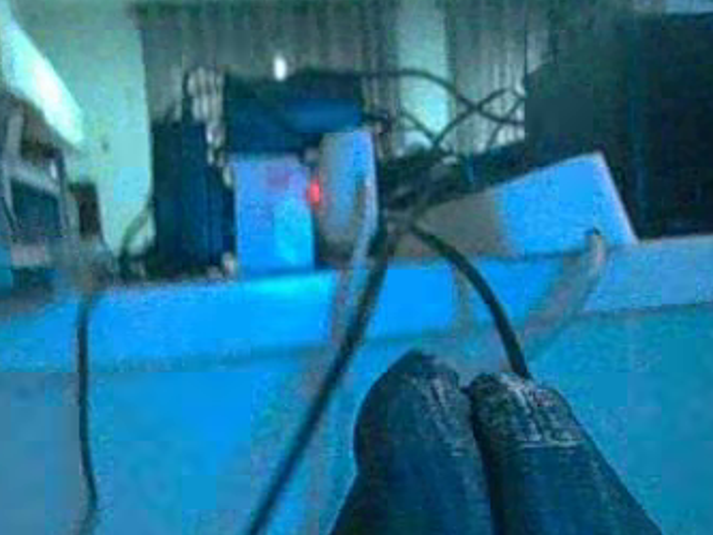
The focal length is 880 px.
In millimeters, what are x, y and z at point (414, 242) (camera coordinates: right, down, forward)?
(30, -12, 448)

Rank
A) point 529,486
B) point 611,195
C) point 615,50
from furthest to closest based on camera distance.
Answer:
1. point 615,50
2. point 611,195
3. point 529,486

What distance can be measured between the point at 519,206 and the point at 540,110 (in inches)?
9.14

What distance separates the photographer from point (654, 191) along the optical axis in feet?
1.742

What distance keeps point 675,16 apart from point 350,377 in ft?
1.057

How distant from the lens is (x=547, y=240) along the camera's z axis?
1.389ft

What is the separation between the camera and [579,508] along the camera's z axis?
0.067m

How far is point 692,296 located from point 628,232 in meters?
0.063

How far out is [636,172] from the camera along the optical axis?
1.751 feet

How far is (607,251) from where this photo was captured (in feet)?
1.384

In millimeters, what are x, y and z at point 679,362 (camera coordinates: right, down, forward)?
(184, 55, 479)

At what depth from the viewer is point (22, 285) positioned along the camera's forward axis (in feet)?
1.318

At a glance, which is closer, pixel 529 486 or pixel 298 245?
pixel 529 486

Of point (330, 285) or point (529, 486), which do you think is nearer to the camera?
point (529, 486)

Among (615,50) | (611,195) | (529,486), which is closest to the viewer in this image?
(529,486)

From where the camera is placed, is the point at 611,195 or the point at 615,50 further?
the point at 615,50

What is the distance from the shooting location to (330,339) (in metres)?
0.432

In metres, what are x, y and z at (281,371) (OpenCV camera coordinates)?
(-0.039, 0.055, 0.450)

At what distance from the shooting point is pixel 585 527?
0.215ft

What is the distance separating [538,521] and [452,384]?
0.078 feet

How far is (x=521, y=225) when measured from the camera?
1.388 ft

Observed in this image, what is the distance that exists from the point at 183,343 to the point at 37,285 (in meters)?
0.071

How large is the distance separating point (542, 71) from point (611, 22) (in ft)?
0.207
